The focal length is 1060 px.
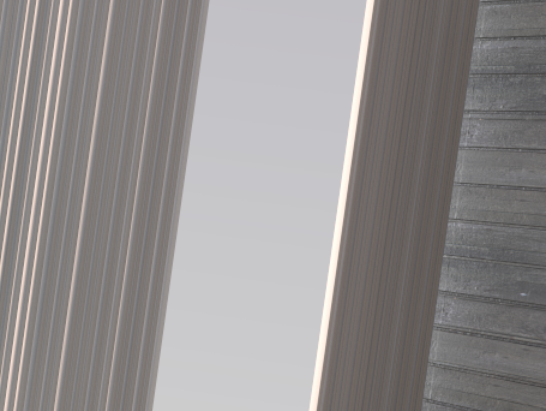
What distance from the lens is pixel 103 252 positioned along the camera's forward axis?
308 centimetres

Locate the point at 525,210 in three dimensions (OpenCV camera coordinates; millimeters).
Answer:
(827, 21, 3613)

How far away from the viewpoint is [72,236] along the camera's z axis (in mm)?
2988

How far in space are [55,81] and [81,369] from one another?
2.73 ft

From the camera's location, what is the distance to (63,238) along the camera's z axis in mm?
2996

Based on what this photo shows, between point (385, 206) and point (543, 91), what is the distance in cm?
89

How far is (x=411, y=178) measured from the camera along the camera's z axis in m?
4.46

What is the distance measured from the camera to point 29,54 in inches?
113

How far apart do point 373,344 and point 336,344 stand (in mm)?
266

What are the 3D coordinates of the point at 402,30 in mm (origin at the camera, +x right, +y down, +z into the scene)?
(505, -685, 4308)

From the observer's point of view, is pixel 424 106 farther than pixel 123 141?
Yes

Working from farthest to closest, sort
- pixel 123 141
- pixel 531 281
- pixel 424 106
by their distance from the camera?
pixel 424 106 → pixel 531 281 → pixel 123 141

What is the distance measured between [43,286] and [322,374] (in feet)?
4.79

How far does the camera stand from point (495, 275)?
3643 mm

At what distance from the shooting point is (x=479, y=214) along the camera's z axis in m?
3.71

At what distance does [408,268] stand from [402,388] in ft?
1.69

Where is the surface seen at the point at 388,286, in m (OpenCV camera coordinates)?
(0.47, 0.33, 4.38)

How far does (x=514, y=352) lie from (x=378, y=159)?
1.02 meters

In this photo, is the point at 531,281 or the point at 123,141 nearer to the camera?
the point at 123,141

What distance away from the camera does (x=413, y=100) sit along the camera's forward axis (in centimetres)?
442

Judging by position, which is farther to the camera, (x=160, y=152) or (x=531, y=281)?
(x=531, y=281)

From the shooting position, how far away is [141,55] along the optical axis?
315cm

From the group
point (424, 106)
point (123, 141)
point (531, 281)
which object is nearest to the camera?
point (123, 141)
